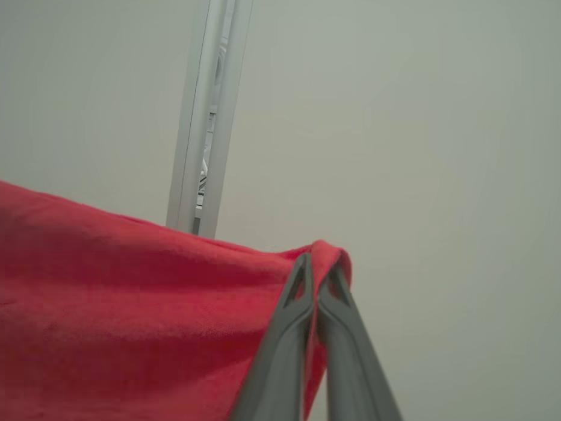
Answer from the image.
The spot at <245, 204> or the spot at <410, 123>, farther from camera?
spot at <245, 204>

How far apart, point to point, are the spot at <254, 179> and the spot at <346, 90>? In cm, please. Number only.
18.1

20 cm — is the spot at <266, 235> closer than that to the camera? (Y/N)
N

Can you tell how far the spot at <359, 31> is from the camera? In cm, please. Number only.
40.4

Which one is deeper in the image, the spot at <346, 90> or the spot at <186, 46>?
spot at <186, 46>

what depth is the spot at <254, 179> at
In cm, please. Number only.
46.0

distance from the spot at <410, 123> to the spot at <266, 235>? In cm, please. Number only.
25.6

